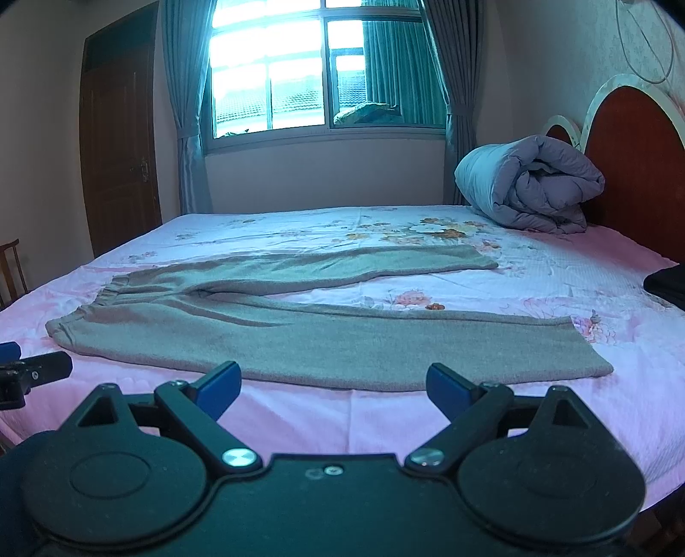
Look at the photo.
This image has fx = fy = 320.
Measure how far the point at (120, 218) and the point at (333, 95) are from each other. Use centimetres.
179.2 centimetres
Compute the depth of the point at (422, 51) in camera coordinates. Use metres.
1.661 metres
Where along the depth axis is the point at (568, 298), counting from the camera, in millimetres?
453 millimetres
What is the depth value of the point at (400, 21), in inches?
60.2 inches
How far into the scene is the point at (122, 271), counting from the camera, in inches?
29.5 inches
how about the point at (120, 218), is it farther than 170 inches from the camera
no
